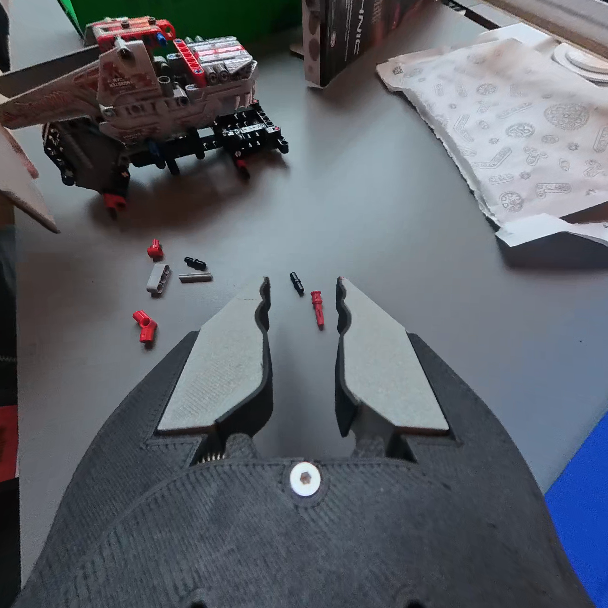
1. Let me know whether the black pin at (x=296, y=282) is farther from the camera than 0.4 m.
a. Yes
b. No
b
2. I need the depth offset of the dark box at (x=345, y=36) relative to the red pin at (x=318, y=307), please.
a. 0.047 m
b. 0.103 m
b
3. Distance, the dark box at (x=345, y=36) to the red pin at (x=318, y=307)?
a. 0.177 m
b. 0.312 m
b
